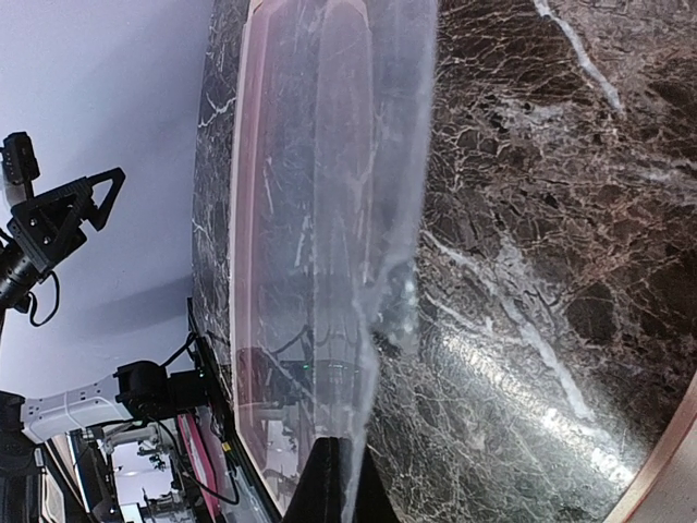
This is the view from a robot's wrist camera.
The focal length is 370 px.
[request] i need the depth for point (561, 208)
Give it in centimetres. Tell me briefly.
[reply] Point (561, 208) sits 9.5 centimetres from the camera.
[request] I'm trying to tell which is farther from the camera, point (579, 238) or point (447, 99). Tell me briefly.
[reply] For point (579, 238) versus point (447, 99), the deeper object is point (447, 99).
[request] Give me the depth of point (628, 205). Give it in centimetres. Tell me briefly.
[reply] The z-distance from the camera to point (628, 205) is 7.6 centimetres.
